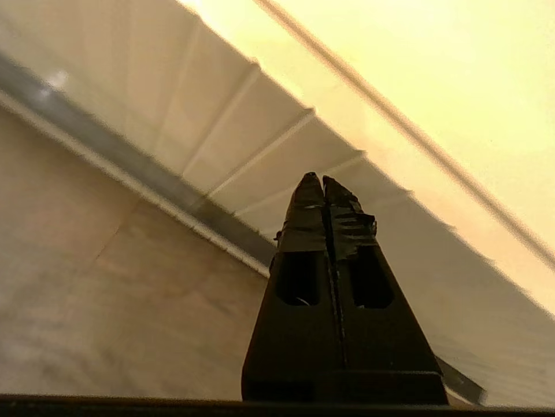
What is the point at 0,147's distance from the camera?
1.469 ft

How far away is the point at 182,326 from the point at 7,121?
0.332 meters

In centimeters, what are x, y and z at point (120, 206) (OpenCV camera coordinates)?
(-20.5, -0.3, 49.1)

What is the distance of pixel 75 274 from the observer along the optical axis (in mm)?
459

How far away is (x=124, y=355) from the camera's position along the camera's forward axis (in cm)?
46.6

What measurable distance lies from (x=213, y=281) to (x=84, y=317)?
16.3cm

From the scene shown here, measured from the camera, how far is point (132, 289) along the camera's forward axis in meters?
0.481

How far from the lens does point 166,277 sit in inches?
19.64

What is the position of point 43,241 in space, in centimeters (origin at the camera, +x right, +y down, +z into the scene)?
(-28.3, 3.9, 45.2)

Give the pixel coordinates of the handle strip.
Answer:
[89,133]

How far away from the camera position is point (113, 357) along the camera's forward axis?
1.514 feet

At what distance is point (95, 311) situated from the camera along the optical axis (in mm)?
461

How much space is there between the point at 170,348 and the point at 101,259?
14.5 centimetres

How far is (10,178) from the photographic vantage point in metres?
0.448

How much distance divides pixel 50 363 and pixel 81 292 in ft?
0.278
